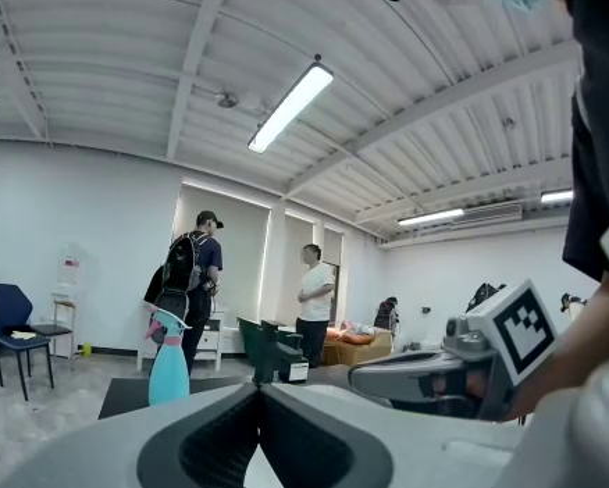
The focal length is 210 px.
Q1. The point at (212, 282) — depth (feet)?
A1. 5.2

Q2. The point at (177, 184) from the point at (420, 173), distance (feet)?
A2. 11.6

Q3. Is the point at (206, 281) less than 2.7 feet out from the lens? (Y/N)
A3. N

